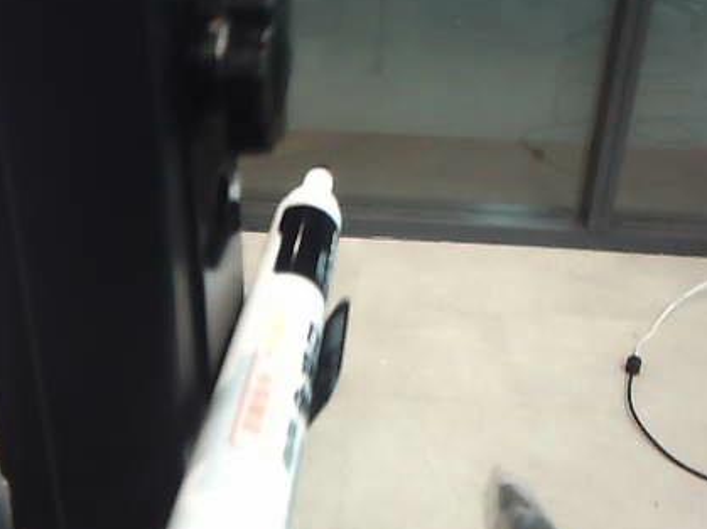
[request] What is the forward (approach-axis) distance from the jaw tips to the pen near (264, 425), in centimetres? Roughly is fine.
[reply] About 2 cm.
